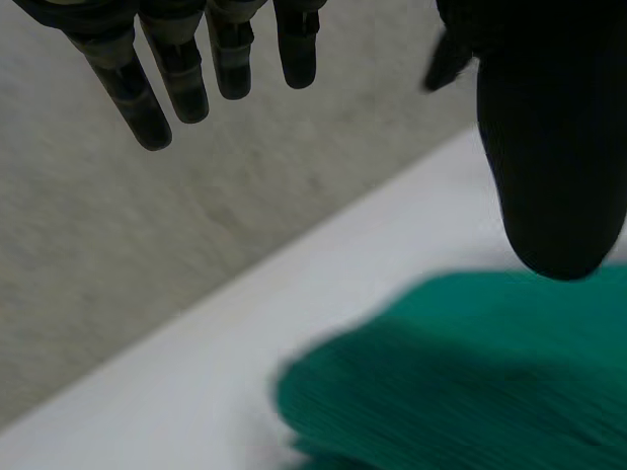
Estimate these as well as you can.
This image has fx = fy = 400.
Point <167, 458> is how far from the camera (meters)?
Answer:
0.333
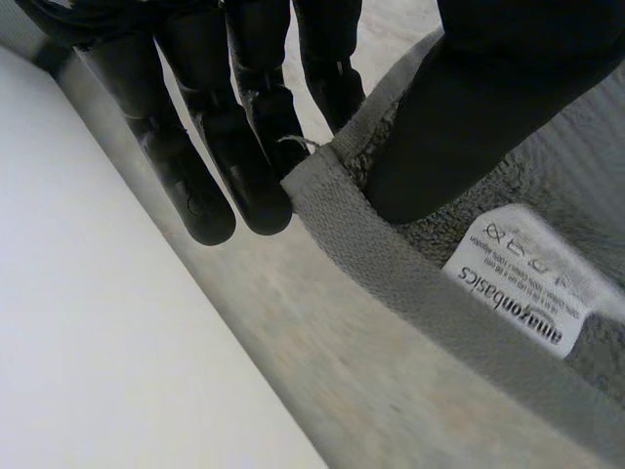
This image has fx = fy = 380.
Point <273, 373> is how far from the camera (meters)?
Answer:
0.587
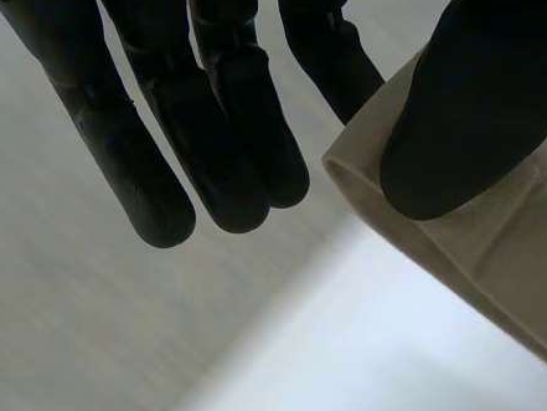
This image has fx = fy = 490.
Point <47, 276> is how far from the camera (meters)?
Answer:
0.586
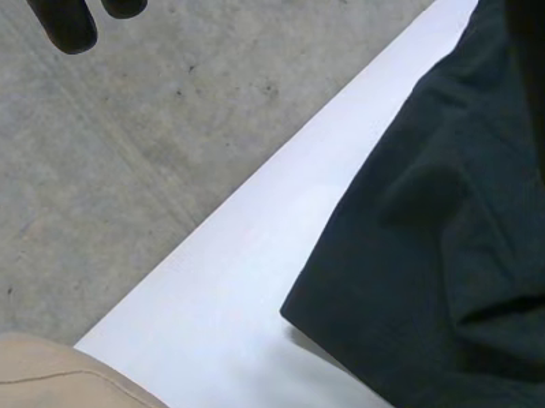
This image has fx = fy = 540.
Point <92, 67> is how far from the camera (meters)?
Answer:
0.649
